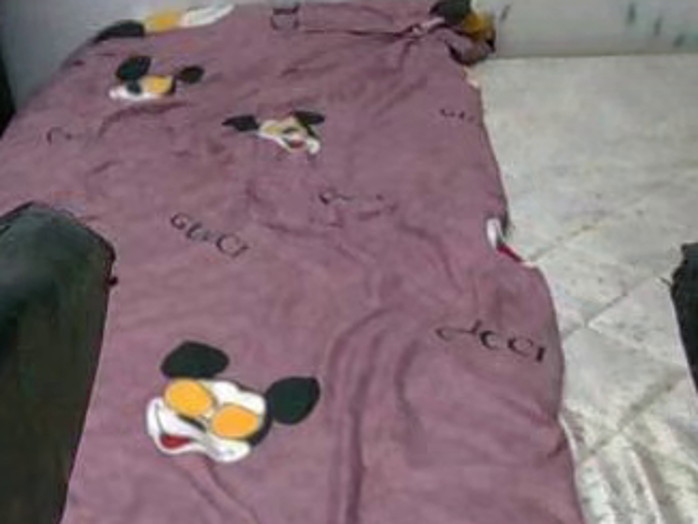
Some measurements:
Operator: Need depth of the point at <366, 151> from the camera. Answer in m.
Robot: 0.994 m
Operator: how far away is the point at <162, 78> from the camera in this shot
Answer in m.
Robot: 1.154 m
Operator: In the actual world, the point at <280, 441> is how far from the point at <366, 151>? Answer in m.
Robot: 0.448 m
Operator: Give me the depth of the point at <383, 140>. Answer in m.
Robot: 1.013 m
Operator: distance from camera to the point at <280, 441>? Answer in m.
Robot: 0.630 m
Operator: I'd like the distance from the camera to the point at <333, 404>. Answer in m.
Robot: 0.654 m
